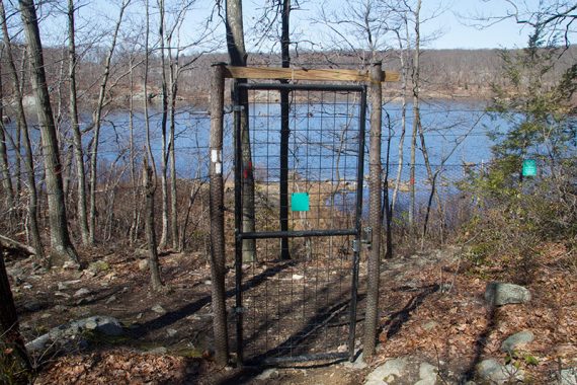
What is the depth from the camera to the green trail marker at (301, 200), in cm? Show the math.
Edges: (300, 192), (300, 211)
Physical span parallel to the image plane ≈ 16.1 cm
Span in pixels = 211 - 192 = 19 px
Focal length ≈ 490 px
Depth = focal length · physical span / span in pixels = 490 · 16.1 / 19 = 415.2 cm
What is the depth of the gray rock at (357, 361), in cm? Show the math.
Edges: (343, 365), (363, 355)
Physical span parallel to the image plane ≈ 20.0 cm
Span in pixels = √((363 - 343)² + (365 - 355)²) = 22 px
Depth = focal length · physical span / span in pixels = 490 · 20.0 / 22 = 445.5 cm
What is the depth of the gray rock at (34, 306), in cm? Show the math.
Edges: (24, 309), (42, 303)
Physical span parallel to the image plane ≈ 22.2 cm
Span in pixels = √((42 - 24)² + (309 - 303)²) = 19 px
Depth = focal length · physical span / span in pixels = 490 · 22.2 / 19 = 572.5 cm
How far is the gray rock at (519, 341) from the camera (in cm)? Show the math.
Edges: (501, 347), (534, 335)
Physical span parallel to the image plane ≈ 29.5 cm
Span in pixels = √((534 - 501)² + (347 - 335)²) = 35 px
Depth = focal length · physical span / span in pixels = 490 · 29.5 / 35 = 413.0 cm
